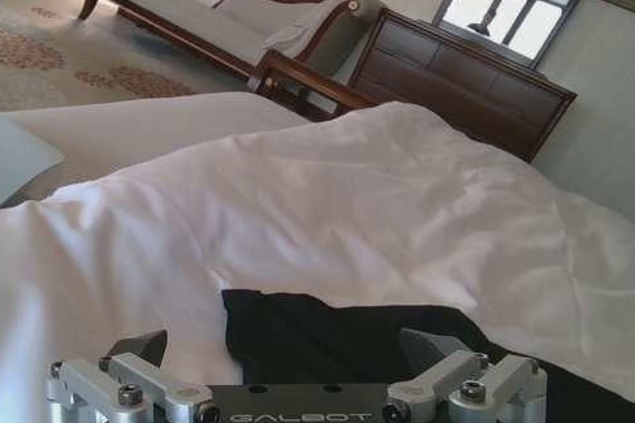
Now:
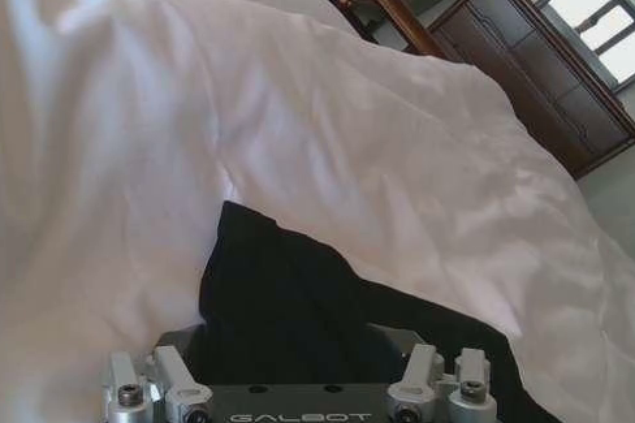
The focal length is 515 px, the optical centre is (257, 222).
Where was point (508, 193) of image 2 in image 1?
[455, 196]
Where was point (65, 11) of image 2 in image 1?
[81, 213]
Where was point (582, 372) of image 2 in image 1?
[555, 316]
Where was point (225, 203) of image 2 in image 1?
[223, 292]
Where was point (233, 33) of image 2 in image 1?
[186, 179]
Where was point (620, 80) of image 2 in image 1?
[532, 55]
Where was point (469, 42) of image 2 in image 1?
[390, 75]
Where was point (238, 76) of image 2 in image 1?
[199, 206]
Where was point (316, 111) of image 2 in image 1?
[263, 204]
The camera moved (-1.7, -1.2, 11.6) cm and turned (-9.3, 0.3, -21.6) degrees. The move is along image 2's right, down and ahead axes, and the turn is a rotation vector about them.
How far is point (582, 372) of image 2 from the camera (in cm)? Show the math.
In image 1: (555, 316)
Lens distortion: small
Without the rotation = (555, 316) rotated by (9.3, -0.3, 21.6) degrees = (504, 332)
Disparity in x = 504 − 582 = -78 px
Pixels from centre = 504 − 257 = 247 px
Depth = (focal length × move right − pixels from centre × move ahead) ÷ disparity = (515 × (-1.7) − 247 × 11.6) ÷ (-78) = (-875.5 − 2865.2) ÷ (-78) = -3740.7 ÷ (-78) = 48.0 cm
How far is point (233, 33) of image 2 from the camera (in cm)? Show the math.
In image 1: (186, 179)
Lens distortion: small
Without the rotation = (186, 179) rotated by (9.3, -0.3, 21.6) degrees = (218, 70)
Disparity in y = 70 − 33 = 37 px
Pixels from centre = 70 − 222 = -152 px
Depth = (focal length × move down − pixels from centre × move ahead) ÷ disparity = (515 × (-1.2) − (-152) × 11.6) ÷ 37 = (-618 − (-1763.2)) ÷ 37 = 1145.2 ÷ 37 = 31.0 cm
